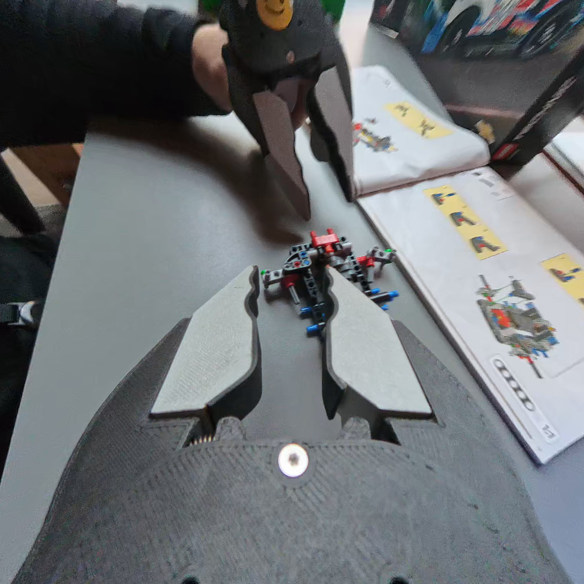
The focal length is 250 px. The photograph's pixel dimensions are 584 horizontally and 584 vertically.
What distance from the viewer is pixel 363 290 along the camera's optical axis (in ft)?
0.688

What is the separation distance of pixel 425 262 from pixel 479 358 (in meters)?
0.093

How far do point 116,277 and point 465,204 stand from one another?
358 mm

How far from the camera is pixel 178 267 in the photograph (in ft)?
0.700

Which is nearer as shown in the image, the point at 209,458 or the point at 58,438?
the point at 209,458

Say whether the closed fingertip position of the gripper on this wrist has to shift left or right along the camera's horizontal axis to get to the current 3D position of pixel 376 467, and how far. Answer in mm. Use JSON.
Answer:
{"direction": "right", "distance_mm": 17}

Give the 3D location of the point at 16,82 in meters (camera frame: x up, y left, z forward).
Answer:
(0.213, 0.279, 0.249)

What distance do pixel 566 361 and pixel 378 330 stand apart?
22.6 centimetres

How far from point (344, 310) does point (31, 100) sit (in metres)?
0.404

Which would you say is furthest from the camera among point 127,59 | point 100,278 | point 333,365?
point 127,59

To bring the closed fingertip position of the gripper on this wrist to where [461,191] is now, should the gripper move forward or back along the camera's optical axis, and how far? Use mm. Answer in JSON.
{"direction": "forward", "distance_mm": 130}

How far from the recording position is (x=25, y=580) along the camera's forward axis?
0.039m

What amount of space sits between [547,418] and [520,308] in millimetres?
90

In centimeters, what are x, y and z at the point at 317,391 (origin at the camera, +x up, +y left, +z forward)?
(-7.2, -1.9, 17.7)

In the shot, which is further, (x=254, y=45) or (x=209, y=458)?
(x=254, y=45)

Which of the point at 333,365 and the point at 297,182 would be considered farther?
the point at 297,182

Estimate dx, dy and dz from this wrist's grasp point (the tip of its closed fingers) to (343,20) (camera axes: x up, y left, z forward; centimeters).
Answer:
(53.1, -10.3, 33.9)

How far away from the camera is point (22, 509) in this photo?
0.136 meters

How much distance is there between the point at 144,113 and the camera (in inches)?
11.56

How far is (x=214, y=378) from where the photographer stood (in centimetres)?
7.1

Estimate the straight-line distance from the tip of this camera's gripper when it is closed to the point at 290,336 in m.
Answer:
0.064

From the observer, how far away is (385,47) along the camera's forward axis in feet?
1.482

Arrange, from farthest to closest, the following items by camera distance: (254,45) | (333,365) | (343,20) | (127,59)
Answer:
(343,20), (127,59), (254,45), (333,365)

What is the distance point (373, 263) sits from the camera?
0.216 metres

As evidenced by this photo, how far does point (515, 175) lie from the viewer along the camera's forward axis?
314 millimetres

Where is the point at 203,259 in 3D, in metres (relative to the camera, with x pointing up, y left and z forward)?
(0.029, 0.080, 0.219)

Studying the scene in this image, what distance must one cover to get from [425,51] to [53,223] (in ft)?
4.407
